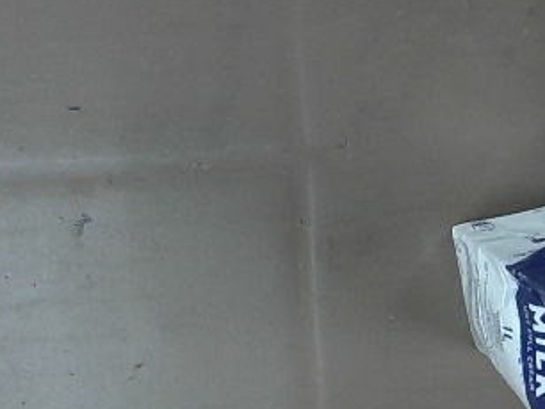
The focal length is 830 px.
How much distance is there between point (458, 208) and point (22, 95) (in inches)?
9.37

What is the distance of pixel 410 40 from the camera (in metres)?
0.431

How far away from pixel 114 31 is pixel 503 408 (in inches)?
11.41

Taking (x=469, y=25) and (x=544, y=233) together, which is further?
(x=469, y=25)

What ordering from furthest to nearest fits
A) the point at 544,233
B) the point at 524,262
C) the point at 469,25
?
the point at 469,25
the point at 544,233
the point at 524,262

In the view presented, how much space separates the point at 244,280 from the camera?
445 millimetres

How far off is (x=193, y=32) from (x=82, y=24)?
0.189 ft

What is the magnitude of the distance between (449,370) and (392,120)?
139 mm

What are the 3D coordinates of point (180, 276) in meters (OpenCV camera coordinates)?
(-0.049, 0.039, 0.445)

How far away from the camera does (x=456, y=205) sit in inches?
17.29

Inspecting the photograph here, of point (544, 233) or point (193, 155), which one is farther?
point (193, 155)

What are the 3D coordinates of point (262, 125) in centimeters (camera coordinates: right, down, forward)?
(-0.5, -4.2, 43.7)

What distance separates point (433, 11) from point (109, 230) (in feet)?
0.674

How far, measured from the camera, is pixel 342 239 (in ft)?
1.450

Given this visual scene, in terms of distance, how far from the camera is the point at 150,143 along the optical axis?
1.438 feet

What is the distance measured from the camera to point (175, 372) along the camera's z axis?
0.450m

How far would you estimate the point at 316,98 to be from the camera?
43.5 cm

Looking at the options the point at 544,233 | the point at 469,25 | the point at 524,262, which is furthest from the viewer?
the point at 469,25

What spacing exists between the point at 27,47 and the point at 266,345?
203 millimetres

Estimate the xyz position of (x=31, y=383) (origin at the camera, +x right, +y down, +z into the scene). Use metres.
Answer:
(-0.132, 0.098, 0.452)

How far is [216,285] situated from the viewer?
0.445m

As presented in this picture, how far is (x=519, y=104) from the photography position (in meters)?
0.433

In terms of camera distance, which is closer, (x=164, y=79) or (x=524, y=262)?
(x=524, y=262)
